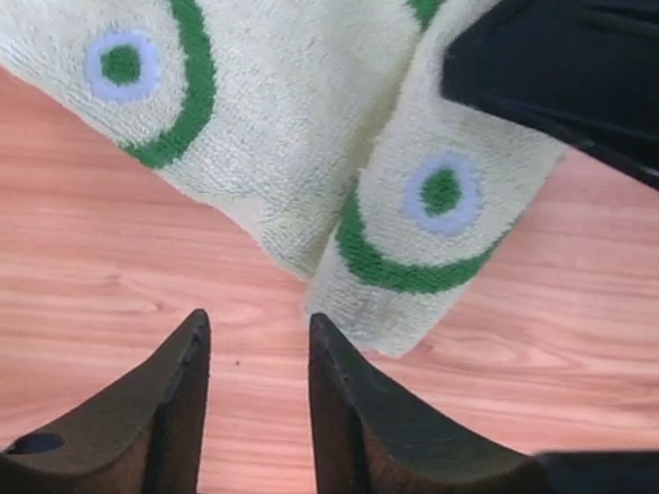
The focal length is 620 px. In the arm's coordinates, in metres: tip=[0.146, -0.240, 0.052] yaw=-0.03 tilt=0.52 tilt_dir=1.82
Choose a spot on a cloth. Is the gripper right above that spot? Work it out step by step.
Cloth: at (246, 24)
Where the gripper would land: (283, 261)
Gap right in the picture ≈ -0.007 m
Gap up in the picture ≈ 0.071 m
Picture right, in the arm's axes = (cos(yaw), sin(yaw)) = (cos(-0.03), sin(-0.03)) = (1.000, -0.030)
Picture up, in the arm's axes = (-sin(yaw), cos(yaw)) = (0.030, 1.000)
Move = gap right · picture right + gap up · picture up = -0.007 · (1.000, -0.030) + 0.071 · (0.030, 1.000) = (-0.005, 0.071) m
Target = tip + move = (0.146, -0.240) + (-0.005, 0.071) = (0.141, -0.169) m
Length of the move = √((-0.005)² + 0.071²) = 0.071 m
Lined up (within 0.02 m)? 0.071 ≥ 0.02, so no
